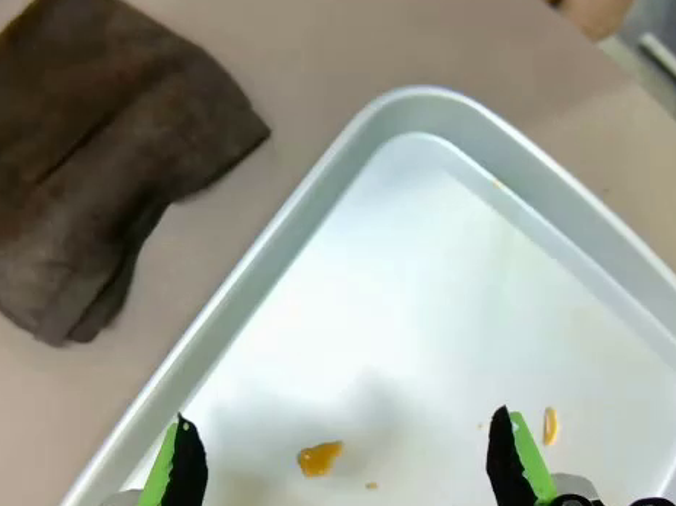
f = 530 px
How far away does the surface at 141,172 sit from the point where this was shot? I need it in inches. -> 9.4 inches
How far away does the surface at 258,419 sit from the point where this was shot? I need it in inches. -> 9.4 inches
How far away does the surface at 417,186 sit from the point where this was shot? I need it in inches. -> 10.8 inches
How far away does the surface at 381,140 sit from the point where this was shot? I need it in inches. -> 10.6 inches
